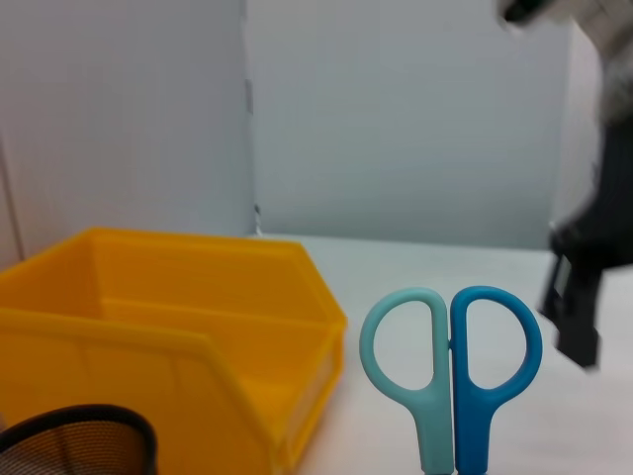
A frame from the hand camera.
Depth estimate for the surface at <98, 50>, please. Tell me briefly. Relative to the camera, the surface at <98, 50> sits at a depth of 50.4 cm.
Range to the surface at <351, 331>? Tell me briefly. From where the picture was taken, the surface at <351, 331> is about 55.6 cm away.
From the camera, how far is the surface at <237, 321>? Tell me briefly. Relative to the camera, the surface at <237, 321> sits at a depth of 46.1 cm.
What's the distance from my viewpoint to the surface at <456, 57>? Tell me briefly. The distance between the lens and the surface at <456, 57> is 73.8 cm.
